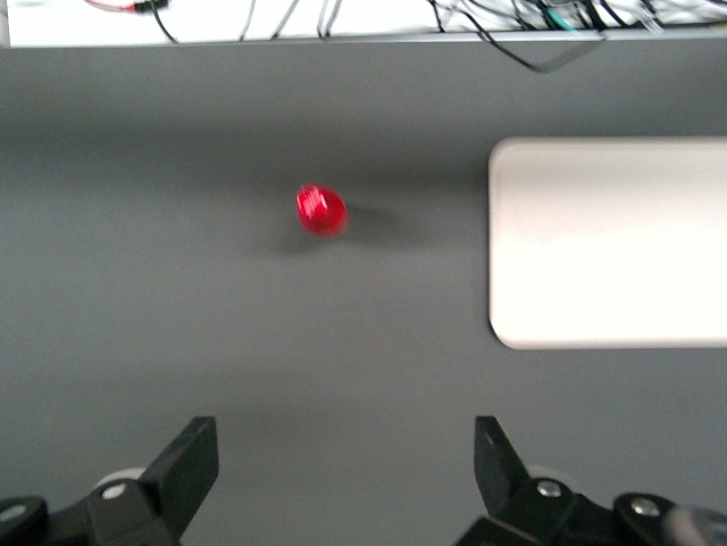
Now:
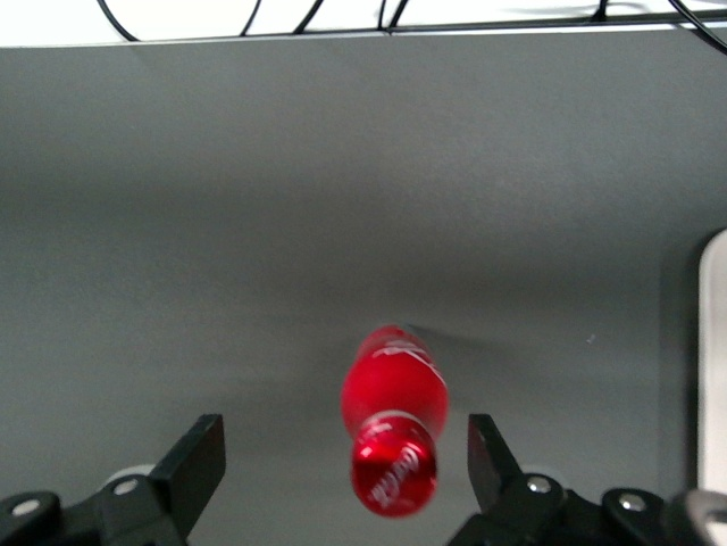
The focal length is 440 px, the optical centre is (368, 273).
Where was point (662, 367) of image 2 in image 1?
[474, 223]
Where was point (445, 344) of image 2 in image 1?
[357, 212]
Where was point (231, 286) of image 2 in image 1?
[238, 182]
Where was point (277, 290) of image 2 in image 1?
[264, 184]
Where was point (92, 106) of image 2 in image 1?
[154, 80]
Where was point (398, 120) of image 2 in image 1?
[330, 88]
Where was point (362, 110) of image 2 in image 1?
[310, 83]
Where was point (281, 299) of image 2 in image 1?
[266, 189]
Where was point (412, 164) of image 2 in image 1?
[338, 113]
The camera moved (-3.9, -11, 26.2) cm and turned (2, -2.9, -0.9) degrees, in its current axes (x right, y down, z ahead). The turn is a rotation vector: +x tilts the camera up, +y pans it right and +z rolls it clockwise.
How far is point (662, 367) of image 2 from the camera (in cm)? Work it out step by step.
In image 1: (474, 223)
Lens distortion: small
With the camera's turn undone = (474, 223) rotated by (-2, 2.9, 0.9) degrees = (498, 240)
Shift in x = 498 - 662 = -164 px
Pixels from centre = 498 - 368 = 130 px
Depth = (focal length * move right - pixels from centre * move ahead) / shift = (440 * (-3.9) - 130 * 26.2) / (-164) = (-1716 - 3406) / (-164) = -5122 / (-164) = 31.2 cm
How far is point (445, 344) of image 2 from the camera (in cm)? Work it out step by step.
In image 1: (357, 212)
Lens distortion: small
With the camera's turn undone = (357, 212) rotated by (-2, 2.9, 0.9) degrees = (380, 228)
Shift in y = 228 - 344 = -116 px
Pixels from centre = 228 - 273 = -45 px
Depth = (focal length * move down - pixels from centre * move ahead) / shift = (440 * (-11) - (-45) * 26.2) / (-116) = (-4840 - (-1179)) / (-116) = -3661 / (-116) = 31.6 cm
